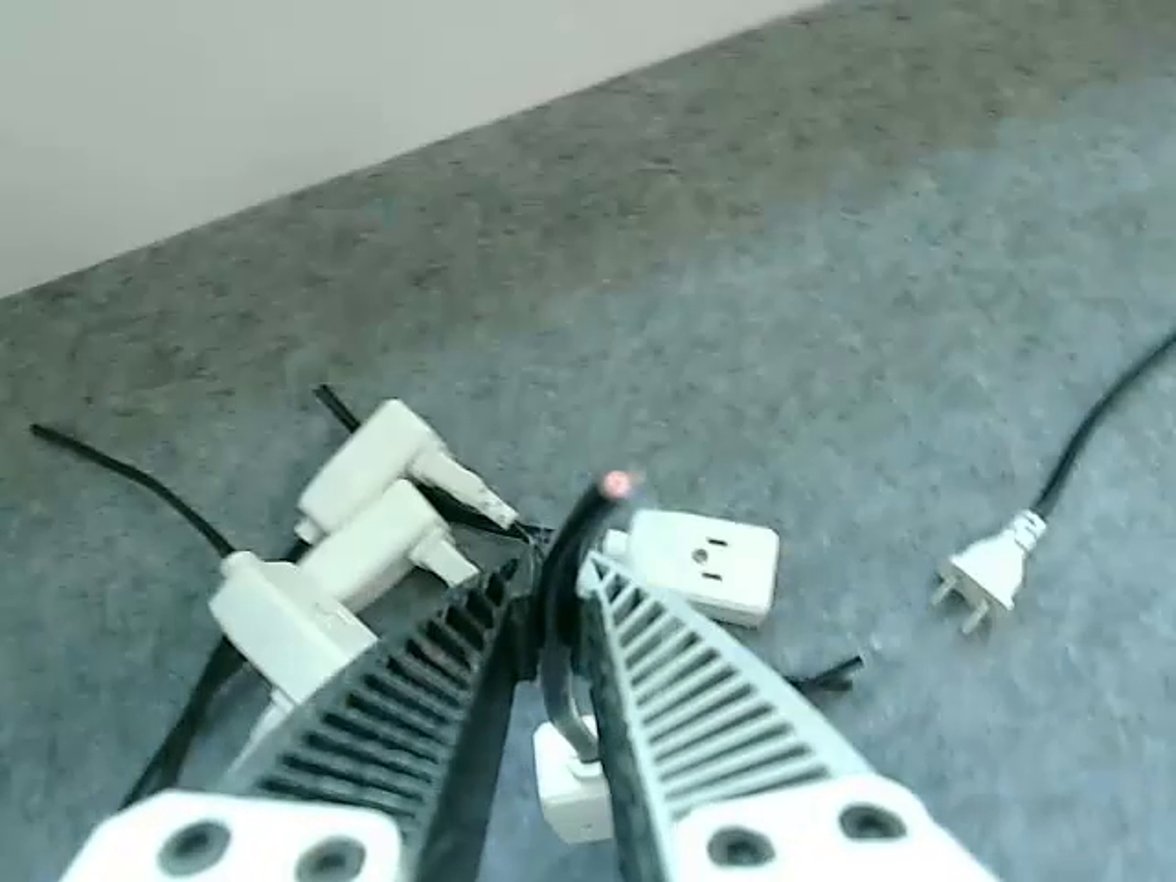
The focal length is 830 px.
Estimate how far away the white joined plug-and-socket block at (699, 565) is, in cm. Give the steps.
True size ≈ 5.4 cm
Opposite edges: (604, 548), (774, 580)
Apparent size = sqrt((774 - 604)^2 + (580 - 548)^2) = 173 px
Depth = focal length * true size / apparent size = 830 * 5.4 / 173 = 25.9 cm
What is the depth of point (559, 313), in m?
0.319
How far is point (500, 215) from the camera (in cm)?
33.8
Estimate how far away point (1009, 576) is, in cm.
26.3
